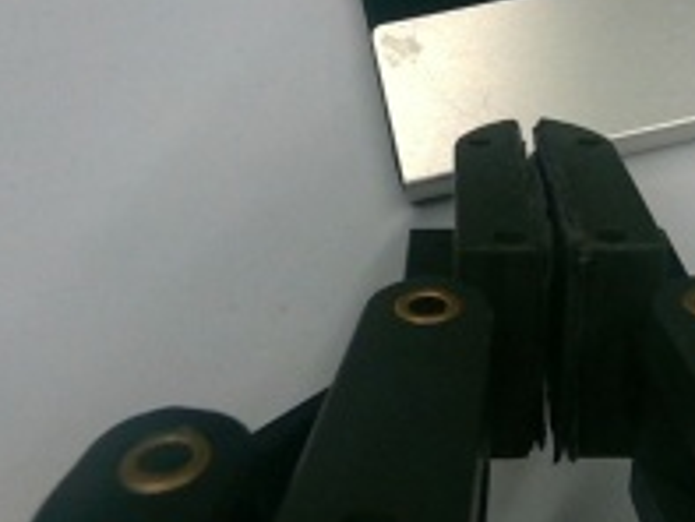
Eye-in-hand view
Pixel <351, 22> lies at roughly 5.2 in from the camera.
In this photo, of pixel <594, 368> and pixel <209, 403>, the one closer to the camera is pixel <594, 368>.
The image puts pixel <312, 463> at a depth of 2.3 in.
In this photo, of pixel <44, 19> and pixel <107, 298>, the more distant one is pixel <44, 19>.
